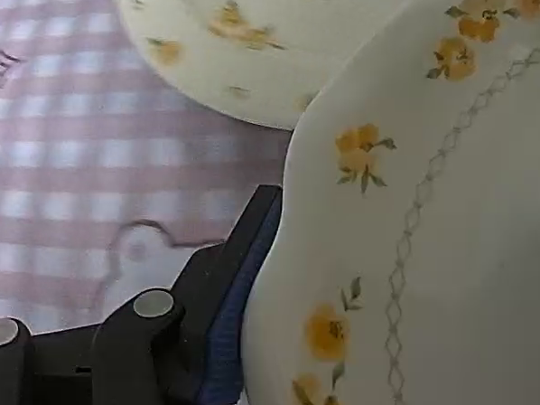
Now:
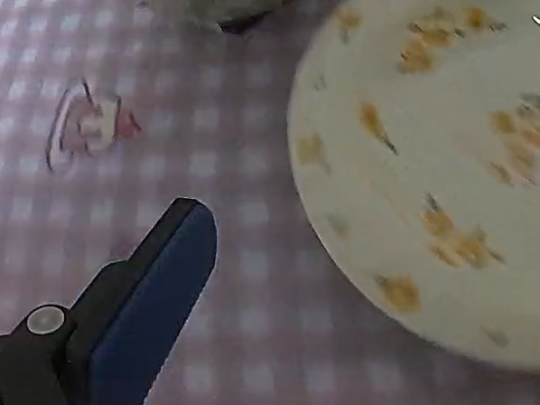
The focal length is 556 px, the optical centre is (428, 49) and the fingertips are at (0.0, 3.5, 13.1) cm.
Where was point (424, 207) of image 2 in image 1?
[223, 6]
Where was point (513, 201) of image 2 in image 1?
[309, 7]
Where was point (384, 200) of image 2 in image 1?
out of view
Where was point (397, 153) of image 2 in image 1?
out of view
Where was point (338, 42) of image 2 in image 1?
out of view
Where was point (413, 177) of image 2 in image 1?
out of view
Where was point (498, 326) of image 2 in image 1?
[245, 86]
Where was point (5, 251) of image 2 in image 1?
out of view
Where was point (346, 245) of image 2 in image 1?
[139, 19]
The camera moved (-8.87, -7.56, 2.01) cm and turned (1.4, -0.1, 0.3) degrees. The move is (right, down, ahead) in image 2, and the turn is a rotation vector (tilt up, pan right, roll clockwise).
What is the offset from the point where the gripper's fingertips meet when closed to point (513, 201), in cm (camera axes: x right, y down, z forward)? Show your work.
Same point in image 1: (309, 7)
Lens distortion: small
Without the rotation = (309, 7) rotated by (-1.4, 0.1, -0.3) degrees = (310, 21)
Parallax in x = 310 - 513 = -203 px
Pixels from centre = 310 - 428 = -118 px
Depth = (focal length × move right - pixels from centre × move ahead) / parallax = (556 × (-8.87) - (-118) × 2.01) / (-203) = (-4931.72 - (-237.18)) / (-203) = -4694.54 / (-203) = 23.1 cm
Right of the camera ≈ 3.7 cm
Down from the camera ≈ 6.5 cm
Offset = (right, down, depth) - fingertips = (3.7, 6.5, 23.1) - (0.0, 3.5, 13.1) = (3.7, 3.0, 10.0) cm
Between the fingers? no
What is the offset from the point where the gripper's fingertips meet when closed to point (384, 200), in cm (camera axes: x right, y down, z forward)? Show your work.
Same point in image 1: out of view, so can't triangulate
Depth by eye ≈ 20.1 cm
Right of the camera = (x - centre x) × depth / focal length = (384 - 428) × 20.1 / 556 = -1.6 cm
Down from the camera = (y - centre y) × depth / focal length = (200 - 49) × 20.1 / 556 = 5.5 cm
Offset = (right, down, depth) - fingertips = (-1.6, 5.5, 20.1) - (0.0, 3.5, 13.1) = (-1.6, 2.0, 7.0) cm
Between the fingers? no
